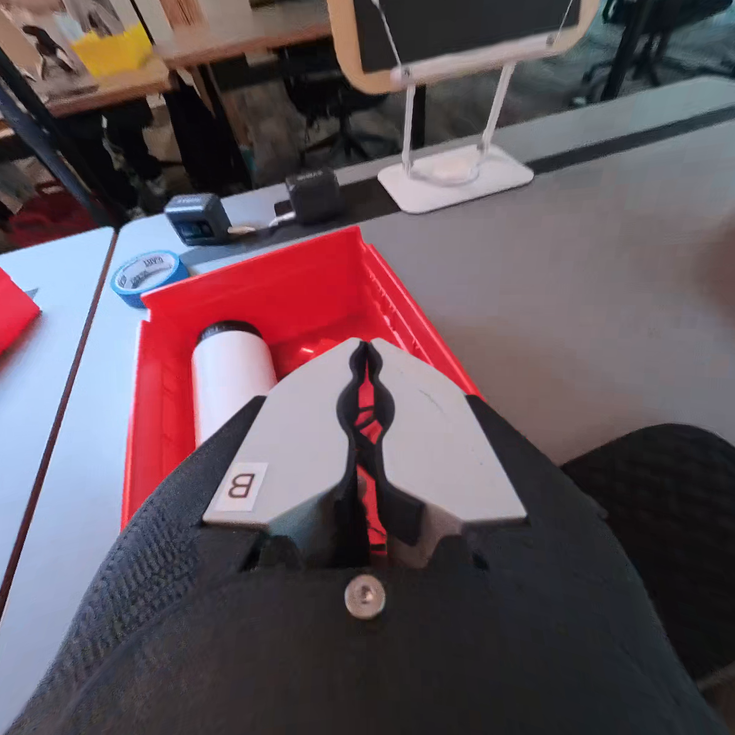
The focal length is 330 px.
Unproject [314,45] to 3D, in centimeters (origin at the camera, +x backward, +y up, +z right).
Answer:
(-139.9, 134.4, -21.8)

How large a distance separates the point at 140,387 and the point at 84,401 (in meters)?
0.195

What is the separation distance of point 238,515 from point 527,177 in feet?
2.093

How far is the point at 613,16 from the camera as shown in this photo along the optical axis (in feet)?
6.927

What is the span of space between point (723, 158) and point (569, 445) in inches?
22.81

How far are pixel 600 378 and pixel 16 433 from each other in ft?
1.938

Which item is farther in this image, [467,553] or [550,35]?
[550,35]

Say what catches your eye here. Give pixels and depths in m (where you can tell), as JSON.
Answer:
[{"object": "white stand", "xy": [453, 174], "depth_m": 0.555}, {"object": "black cable", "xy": [368, 422]}, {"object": "white bottle", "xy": [228, 381], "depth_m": 0.270}, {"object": "blue tape roll", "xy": [149, 270], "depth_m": 0.491}, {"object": "red bin", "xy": [251, 270], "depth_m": 0.320}]

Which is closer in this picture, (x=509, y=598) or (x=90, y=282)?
(x=509, y=598)

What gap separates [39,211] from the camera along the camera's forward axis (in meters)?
1.716

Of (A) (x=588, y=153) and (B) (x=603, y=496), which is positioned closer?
(B) (x=603, y=496)

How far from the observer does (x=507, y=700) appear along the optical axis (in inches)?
1.58

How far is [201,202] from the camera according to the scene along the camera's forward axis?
49.0 cm

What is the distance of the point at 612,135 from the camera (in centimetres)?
58.8

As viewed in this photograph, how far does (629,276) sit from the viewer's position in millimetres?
388

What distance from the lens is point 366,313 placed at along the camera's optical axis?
39.2 centimetres

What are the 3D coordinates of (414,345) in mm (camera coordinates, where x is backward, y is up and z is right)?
(-273, 17, 38)

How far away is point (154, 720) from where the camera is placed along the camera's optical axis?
0.128 ft
